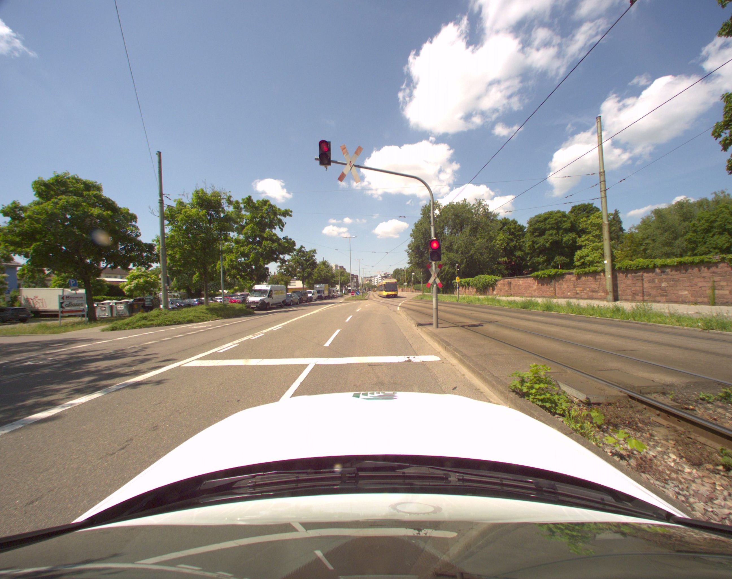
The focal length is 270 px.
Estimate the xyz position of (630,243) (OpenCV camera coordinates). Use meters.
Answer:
(56.01, -9.47, 59.25)

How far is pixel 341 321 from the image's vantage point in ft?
44.4

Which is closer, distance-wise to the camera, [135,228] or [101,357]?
[101,357]

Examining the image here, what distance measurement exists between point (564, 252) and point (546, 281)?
61.5 m

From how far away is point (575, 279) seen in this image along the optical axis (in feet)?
63.6

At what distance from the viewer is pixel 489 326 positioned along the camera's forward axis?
928 cm

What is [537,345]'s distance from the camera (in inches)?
242

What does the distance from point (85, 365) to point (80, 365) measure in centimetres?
39

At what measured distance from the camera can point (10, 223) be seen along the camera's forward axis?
1627cm

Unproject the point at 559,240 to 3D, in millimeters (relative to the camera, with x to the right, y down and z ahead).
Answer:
(48091, -11966, 70090)

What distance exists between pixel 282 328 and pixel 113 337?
276 inches

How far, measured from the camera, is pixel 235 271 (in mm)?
31507

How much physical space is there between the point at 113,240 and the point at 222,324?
12.9 meters

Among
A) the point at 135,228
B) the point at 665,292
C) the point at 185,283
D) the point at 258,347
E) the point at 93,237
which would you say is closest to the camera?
the point at 258,347

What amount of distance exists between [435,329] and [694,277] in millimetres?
12881

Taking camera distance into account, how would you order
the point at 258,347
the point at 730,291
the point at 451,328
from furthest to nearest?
the point at 730,291 > the point at 451,328 > the point at 258,347

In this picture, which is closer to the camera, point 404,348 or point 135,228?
point 404,348

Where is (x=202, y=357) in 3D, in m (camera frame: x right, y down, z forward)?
(-3.99, 1.63, 6.49)

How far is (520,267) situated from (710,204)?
34846 millimetres

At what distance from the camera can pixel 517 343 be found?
21.2ft

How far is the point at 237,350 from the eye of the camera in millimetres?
7105

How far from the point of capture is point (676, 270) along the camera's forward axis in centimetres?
1296

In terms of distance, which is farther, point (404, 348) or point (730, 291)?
point (730, 291)
